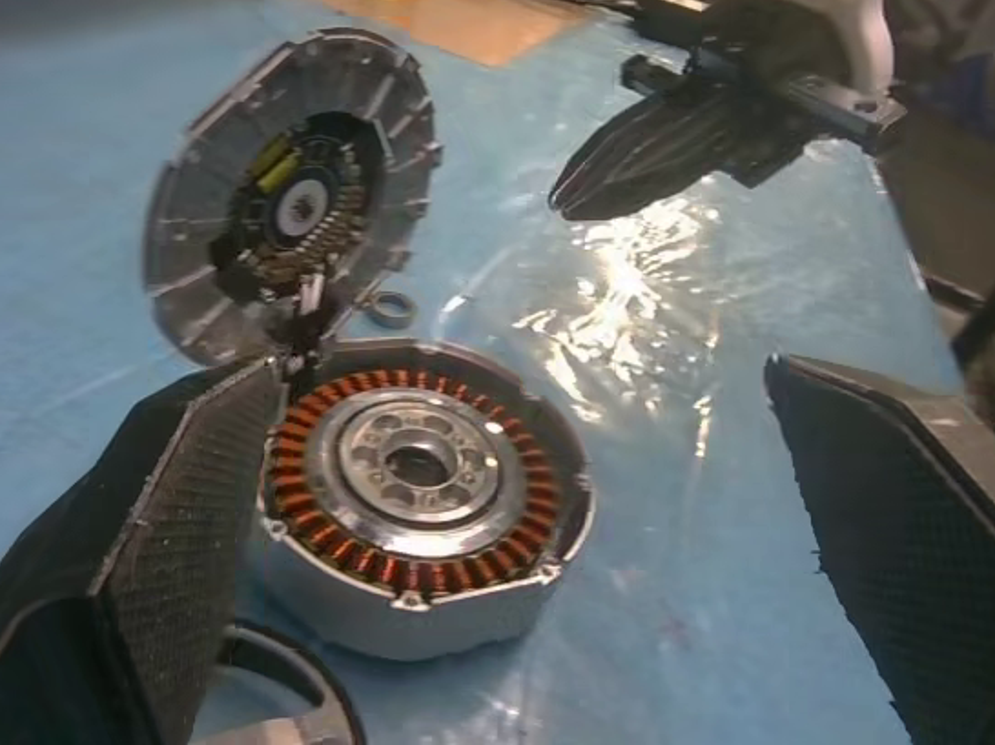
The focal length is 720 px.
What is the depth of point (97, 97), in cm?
40.0
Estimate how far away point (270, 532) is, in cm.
16.0
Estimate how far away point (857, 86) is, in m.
0.23
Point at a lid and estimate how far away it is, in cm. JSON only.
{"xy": [299, 179], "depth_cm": 17.6}
